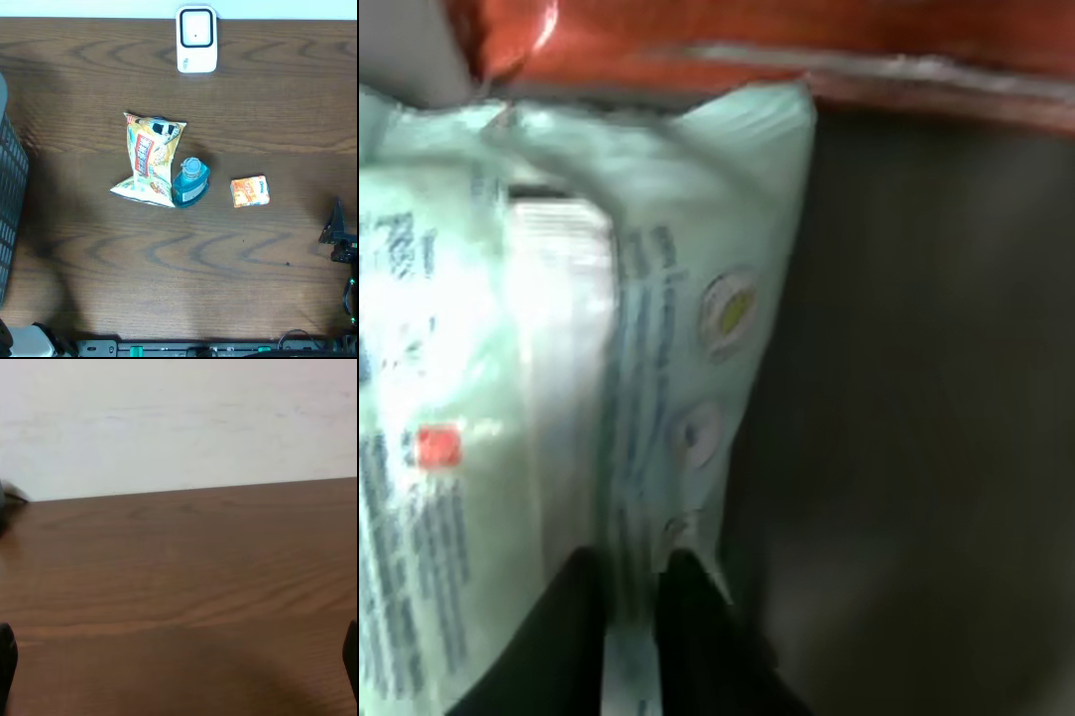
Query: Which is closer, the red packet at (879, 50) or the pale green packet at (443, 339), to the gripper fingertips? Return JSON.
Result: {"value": "pale green packet"}
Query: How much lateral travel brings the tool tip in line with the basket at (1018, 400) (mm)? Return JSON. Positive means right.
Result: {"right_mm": 86}
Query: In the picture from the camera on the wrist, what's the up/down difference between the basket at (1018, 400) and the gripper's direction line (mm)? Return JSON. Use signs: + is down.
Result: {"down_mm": -3}
